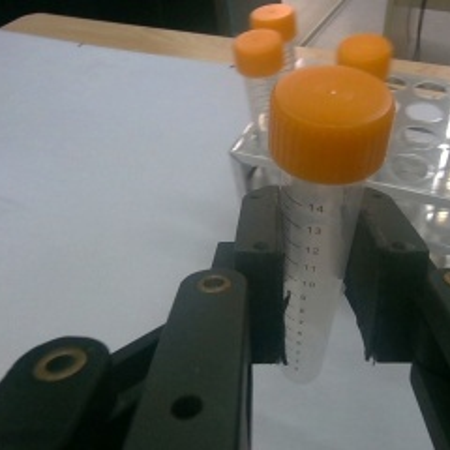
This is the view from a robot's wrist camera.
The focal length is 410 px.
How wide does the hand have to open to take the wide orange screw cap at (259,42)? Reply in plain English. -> The estimated width of the wide orange screw cap at (259,42) is 0.8 inches.
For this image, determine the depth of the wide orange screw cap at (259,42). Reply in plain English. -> The depth of the wide orange screw cap at (259,42) is 6.5 inches.
